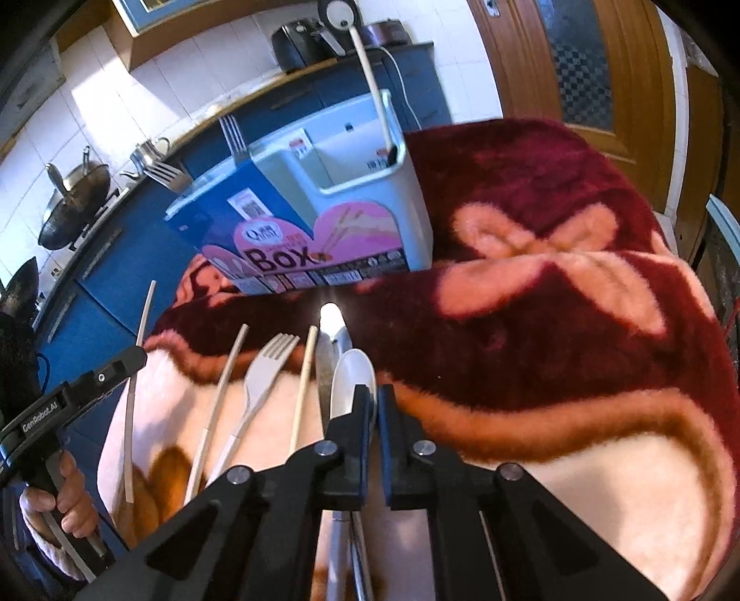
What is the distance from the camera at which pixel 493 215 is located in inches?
7.86

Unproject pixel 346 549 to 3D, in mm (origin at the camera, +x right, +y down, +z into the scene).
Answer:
(-11, 99, 93)

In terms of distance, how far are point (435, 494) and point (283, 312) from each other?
0.588 feet

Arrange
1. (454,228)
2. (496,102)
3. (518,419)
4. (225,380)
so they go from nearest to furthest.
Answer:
(518,419)
(225,380)
(454,228)
(496,102)

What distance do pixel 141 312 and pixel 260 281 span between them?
580mm

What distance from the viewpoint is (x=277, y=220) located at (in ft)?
0.513

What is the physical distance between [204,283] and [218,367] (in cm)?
19.3

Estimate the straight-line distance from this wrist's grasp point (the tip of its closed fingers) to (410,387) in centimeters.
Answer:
2.1

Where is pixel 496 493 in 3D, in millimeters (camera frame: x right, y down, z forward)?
(34, 47, 61)

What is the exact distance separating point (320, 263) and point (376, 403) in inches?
4.41

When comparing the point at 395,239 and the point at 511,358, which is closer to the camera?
the point at 511,358

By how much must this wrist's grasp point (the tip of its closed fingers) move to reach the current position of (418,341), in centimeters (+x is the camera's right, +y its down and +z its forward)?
(2.5, -2.6, 2.2)

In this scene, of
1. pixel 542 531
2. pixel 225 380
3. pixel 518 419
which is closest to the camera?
pixel 542 531

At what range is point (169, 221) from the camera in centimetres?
17.3

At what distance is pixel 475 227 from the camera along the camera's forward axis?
0.206 meters

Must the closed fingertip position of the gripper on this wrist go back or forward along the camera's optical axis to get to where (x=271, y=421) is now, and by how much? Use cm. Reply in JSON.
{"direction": "forward", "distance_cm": 2.6}

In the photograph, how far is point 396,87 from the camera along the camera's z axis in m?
0.852

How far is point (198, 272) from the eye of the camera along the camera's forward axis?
1.158 ft

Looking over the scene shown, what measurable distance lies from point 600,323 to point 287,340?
0.629 feet

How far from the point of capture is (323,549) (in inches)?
3.89

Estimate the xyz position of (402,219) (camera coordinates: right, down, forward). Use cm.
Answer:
(1.9, -6.1, 16.2)

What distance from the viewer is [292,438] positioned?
0.461 feet

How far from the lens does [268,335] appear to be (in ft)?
0.662

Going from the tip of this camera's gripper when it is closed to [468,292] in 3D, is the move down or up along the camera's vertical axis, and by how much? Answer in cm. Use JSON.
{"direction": "up", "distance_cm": 5.3}

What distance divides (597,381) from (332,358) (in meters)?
0.142

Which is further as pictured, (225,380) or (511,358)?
(225,380)

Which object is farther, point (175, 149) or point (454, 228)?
point (175, 149)
